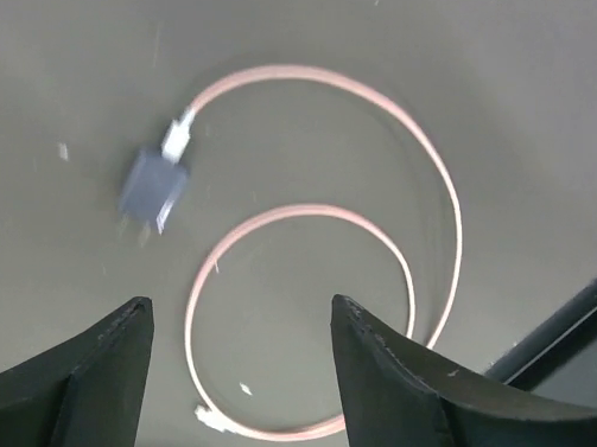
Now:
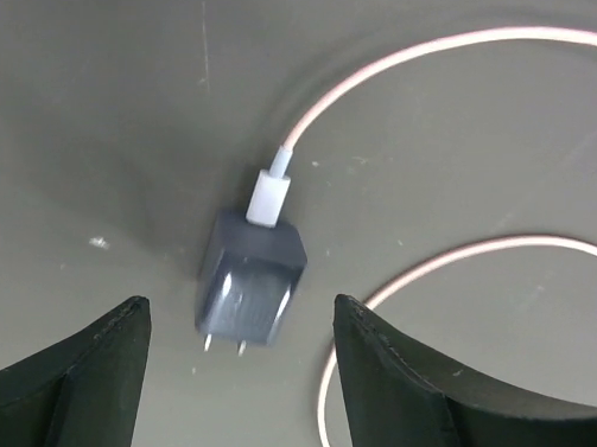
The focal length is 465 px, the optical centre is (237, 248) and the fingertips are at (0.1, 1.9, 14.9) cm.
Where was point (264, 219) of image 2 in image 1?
[171, 156]
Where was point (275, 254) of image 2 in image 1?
[174, 181]
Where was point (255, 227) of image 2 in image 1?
[165, 160]
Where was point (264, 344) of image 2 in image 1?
[157, 226]
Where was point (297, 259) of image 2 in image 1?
[187, 187]
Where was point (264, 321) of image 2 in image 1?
[159, 212]
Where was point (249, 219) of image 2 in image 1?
[162, 152]
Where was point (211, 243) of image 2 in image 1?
[133, 166]
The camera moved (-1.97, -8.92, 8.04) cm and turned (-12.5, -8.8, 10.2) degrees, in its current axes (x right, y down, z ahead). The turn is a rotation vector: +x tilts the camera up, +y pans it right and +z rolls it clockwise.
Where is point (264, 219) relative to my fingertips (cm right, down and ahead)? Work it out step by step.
In image 1: (171, 156)
Lens distortion: small
Without the rotation = (171, 156) rotated by (12.5, 8.8, -10.2) degrees = (215, 54)
Shift in y = 54 − 219 = -165 px
Pixels from centre = 54 − 248 = -194 px
Depth = (focal length × move down − pixels from centre × move ahead) ÷ shift = (465 × (-8.92) − (-194) × 8.04) ÷ (-165) = (-4147.8 − (-1559.76)) ÷ (-165) = -2588.04 ÷ (-165) = 15.7 cm
Right of the camera = (x − centre x) × depth ÷ focal length = (264 − 237) × 15.7 ÷ 465 = 0.9 cm
Down from the camera = (y − centre y) × depth ÷ focal length = (219 − 248) × 15.7 ÷ 465 = -1.0 cm
From the fingertips = (right, down, depth) − fingertips = (0.9, -1.0, 15.7) − (0.1, 1.9, 14.9) = (0.8, -2.9, 0.8) cm
Between the fingers? no
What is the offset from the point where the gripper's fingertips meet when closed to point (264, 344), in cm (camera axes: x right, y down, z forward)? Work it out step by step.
In image 1: (157, 226)
Lens distortion: small
Without the rotation = (157, 226) rotated by (12.5, 8.8, -10.2) degrees = (216, 132)
Shift in y = 132 − 344 = -212 px
Pixels from centre = 132 − 248 = -116 px
Depth = (focal length × move down − pixels from centre × move ahead) ÷ shift = (465 × (-8.92) − (-116) × 8.04) ÷ (-212) = (-4147.8 − (-932.64)) ÷ (-212) = -3215.16 ÷ (-212) = 15.2 cm
Right of the camera = (x − centre x) × depth ÷ focal length = (264 − 237) × 15.2 ÷ 465 = 0.9 cm
Down from the camera = (y − centre y) × depth ÷ focal length = (344 − 248) × 15.2 ÷ 465 = 3.1 cm
From the fingertips = (right, down, depth) − fingertips = (0.9, 3.1, 15.2) − (0.1, 1.9, 14.9) = (0.8, 1.2, 0.3) cm
Between the fingers? maybe
